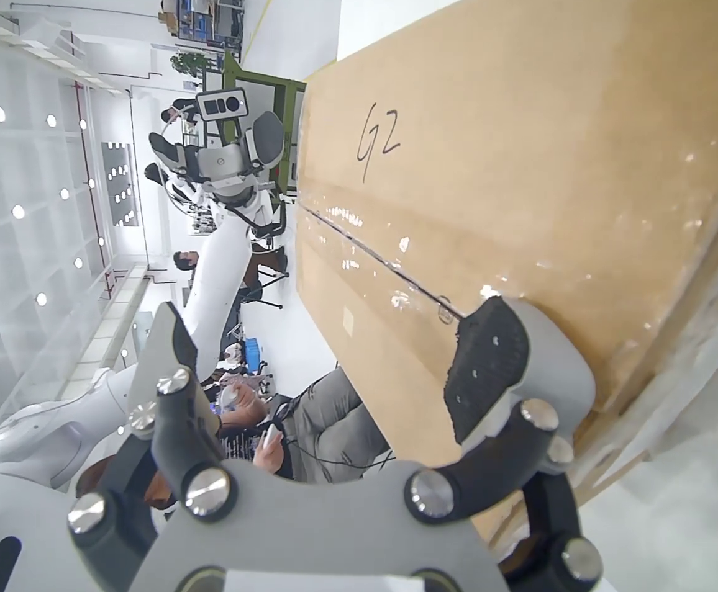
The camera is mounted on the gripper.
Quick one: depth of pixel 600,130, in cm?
7.4 centimetres

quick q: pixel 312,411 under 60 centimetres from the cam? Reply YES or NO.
NO

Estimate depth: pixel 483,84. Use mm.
101 millimetres

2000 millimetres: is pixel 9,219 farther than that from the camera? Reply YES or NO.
YES

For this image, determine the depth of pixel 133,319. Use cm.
521.1 centimetres

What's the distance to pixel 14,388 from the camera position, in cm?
341.2 centimetres

